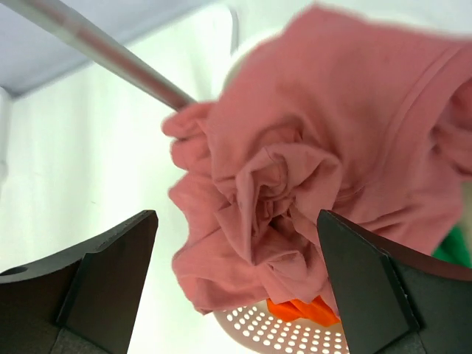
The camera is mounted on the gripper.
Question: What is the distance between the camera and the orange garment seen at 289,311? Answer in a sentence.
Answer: That's 13 in.

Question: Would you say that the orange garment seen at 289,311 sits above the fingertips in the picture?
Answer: No.

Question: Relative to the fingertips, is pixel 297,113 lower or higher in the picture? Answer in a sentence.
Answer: In the picture, pixel 297,113 appears higher than the fingertips.

